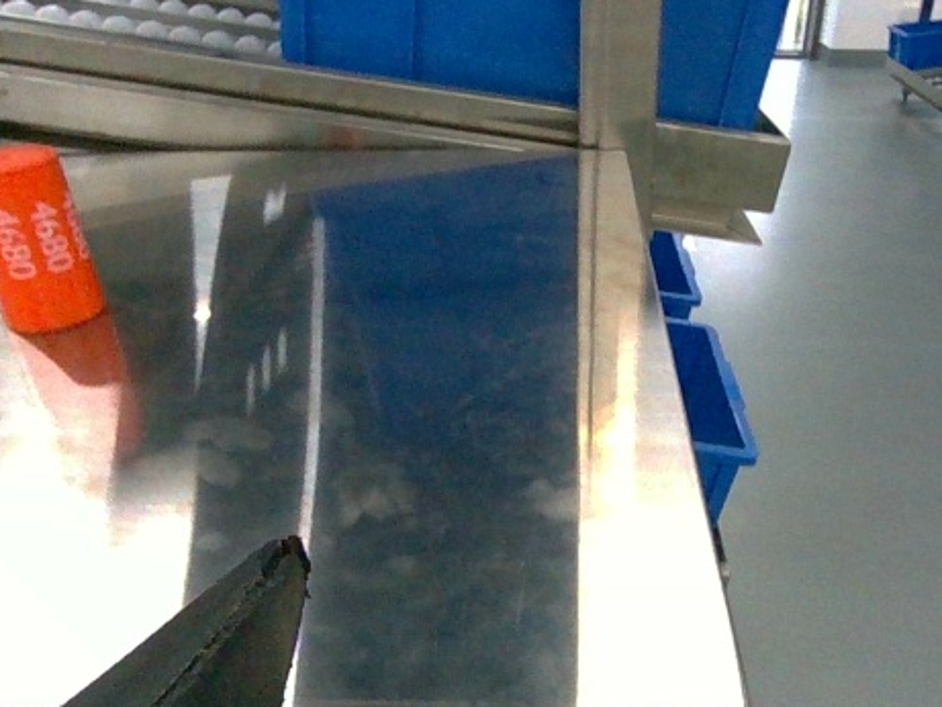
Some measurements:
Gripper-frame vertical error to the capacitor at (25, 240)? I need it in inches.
You'd move 2.7 in down.

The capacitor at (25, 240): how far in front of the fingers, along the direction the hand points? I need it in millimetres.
The capacitor at (25, 240) is 293 mm ahead.

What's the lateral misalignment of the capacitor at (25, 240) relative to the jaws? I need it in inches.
It's 10.6 in to the left.

